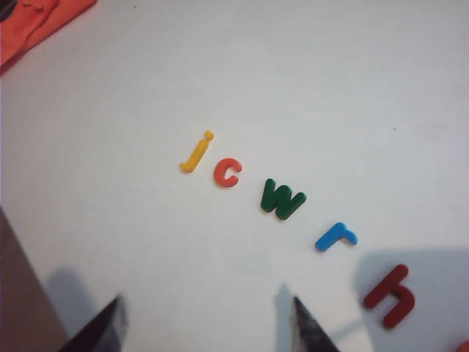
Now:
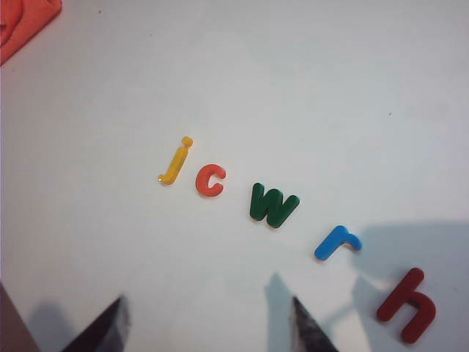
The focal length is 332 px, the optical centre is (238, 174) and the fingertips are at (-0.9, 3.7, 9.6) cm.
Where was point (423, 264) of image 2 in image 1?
[408, 262]
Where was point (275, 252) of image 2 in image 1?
[281, 242]
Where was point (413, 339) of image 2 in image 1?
[393, 325]
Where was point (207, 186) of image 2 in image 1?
[224, 178]
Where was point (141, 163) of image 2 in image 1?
[164, 152]
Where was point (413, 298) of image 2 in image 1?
[396, 290]
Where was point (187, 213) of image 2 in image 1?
[203, 200]
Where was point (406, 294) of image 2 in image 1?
[391, 286]
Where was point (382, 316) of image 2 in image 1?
[368, 304]
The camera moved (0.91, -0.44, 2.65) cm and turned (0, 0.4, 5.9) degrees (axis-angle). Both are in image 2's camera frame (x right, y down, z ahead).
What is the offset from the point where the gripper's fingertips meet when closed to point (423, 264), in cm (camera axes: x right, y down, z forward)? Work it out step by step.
Same point in image 1: (408, 262)
Lens distortion: small
Without the rotation = (408, 262) rotated by (0, -0.4, -5.9) degrees = (413, 244)
Disparity in y = 244 − 264 = -20 px
Pixels from centre = 244 − 174 = 70 px
Depth = (focal length × move down − pixels from centre × move ahead) / disparity = (332 × (-0.44) − 70 × 2.65) / (-20) = (-146.08 − 185.5) / (-20) = -331.58 / (-20) = 16.6 cm
Right of the camera ≈ 9.1 cm
Down from the camera ≈ 4.4 cm
From the fingertips = (right, down, depth) − fingertips = (9.1, 4.4, 16.6) − (-0.9, 3.7, 9.6) = (10.0, 0.7, 7.0) cm
Between the fingers? no
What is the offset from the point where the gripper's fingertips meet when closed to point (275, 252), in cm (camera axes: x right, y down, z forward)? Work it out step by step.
Same point in image 1: (281, 242)
Lens distortion: small
Without the rotation = (281, 242) rotated by (0, -0.4, -5.9) degrees = (285, 237)
Disparity in y = 237 − 252 = -15 px
Pixels from centre = 237 − 174 = 63 px
Depth = (focal length × move down − pixels from centre × move ahead) / disparity = (332 × (-0.44) − 63 × 2.65) / (-15) = (-146.08 − 166.95) / (-15) = -313.03 / (-15) = 20.9 cm
Right of the camera = (x − centre x) × depth / focal length = (275 − 238) × 20.9 / 332 = 2.3 cm
Down from the camera = (y − centre y) × depth / focal length = (252 − 174) × 20.9 / 332 = 4.9 cm
From the fingertips = (right, down, depth) − fingertips = (2.3, 4.9, 20.9) − (-0.9, 3.7, 9.6) = (3.2, 1.2, 11.3) cm
Between the fingers? no
